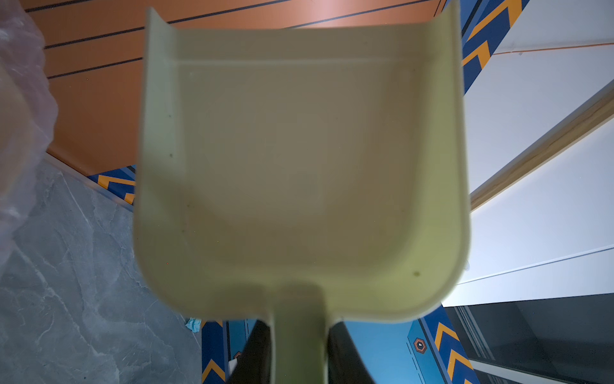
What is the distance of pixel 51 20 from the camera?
27.3 cm

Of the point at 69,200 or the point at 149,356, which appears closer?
the point at 69,200

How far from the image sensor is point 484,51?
470 millimetres

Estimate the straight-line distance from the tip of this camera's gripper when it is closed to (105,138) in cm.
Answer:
53.1

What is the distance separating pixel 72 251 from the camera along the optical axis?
40.6 cm

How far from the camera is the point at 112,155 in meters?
0.464

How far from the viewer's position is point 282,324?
7.4cm

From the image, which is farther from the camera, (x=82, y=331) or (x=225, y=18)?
(x=82, y=331)

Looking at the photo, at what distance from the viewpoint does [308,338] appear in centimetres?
7.2

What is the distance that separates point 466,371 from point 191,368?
0.909 meters

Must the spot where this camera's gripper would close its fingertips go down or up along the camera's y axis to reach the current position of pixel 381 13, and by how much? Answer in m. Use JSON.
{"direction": "up", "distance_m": 0.335}

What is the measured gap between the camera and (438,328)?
0.782 meters

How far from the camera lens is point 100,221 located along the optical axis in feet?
1.568

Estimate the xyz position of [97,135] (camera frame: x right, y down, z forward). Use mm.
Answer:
(-395, -96, 419)

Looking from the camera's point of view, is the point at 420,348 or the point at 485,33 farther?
the point at 420,348

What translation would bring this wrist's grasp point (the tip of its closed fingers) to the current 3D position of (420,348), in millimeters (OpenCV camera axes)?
(426, 480, 665)

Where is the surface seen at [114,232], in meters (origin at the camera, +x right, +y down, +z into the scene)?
(-0.439, 0.098, 0.507)

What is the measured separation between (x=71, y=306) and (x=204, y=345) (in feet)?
1.978

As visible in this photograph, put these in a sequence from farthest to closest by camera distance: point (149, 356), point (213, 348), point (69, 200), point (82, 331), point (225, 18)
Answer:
point (213, 348) → point (149, 356) → point (69, 200) → point (82, 331) → point (225, 18)

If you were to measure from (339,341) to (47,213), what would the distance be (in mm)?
550

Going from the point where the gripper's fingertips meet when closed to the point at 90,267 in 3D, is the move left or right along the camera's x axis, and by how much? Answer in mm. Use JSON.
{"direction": "left", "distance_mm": 423}

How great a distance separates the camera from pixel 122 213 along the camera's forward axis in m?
0.544

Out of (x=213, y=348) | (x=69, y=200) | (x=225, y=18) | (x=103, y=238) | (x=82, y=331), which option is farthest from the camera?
(x=213, y=348)

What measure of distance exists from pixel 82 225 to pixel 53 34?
0.323 meters

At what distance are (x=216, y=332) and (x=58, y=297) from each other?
2.052 ft

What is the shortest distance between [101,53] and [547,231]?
5.228 ft

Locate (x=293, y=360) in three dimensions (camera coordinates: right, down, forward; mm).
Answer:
(-2, 53, 71)
